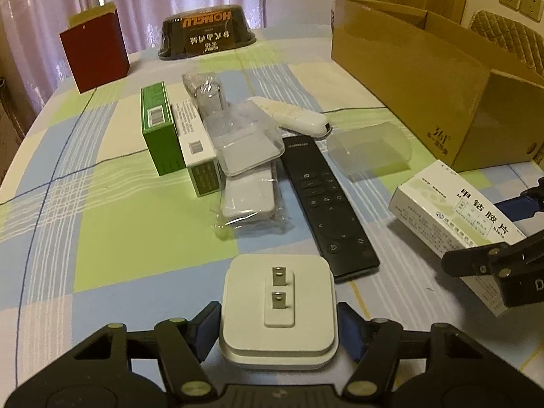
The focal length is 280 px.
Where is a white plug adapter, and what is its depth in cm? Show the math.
Position in the image: (278, 310)
Edges: (221, 310), (336, 312)
Size in pixels = sqrt((336 - 221)^2 + (312 - 310)^2) = 115 px
Real size ≈ 5.6 cm
Depth = focal length * real size / size in pixels = 280 * 5.6 / 115 = 13.6 cm
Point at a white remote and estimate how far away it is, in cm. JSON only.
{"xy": [295, 118], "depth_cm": 29.0}
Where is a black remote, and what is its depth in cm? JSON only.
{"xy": [344, 245], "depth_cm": 19.8}
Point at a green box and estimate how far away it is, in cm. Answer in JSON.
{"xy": [158, 128], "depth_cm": 22.2}
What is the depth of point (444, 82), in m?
0.221
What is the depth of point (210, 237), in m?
0.218
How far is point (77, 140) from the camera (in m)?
0.310
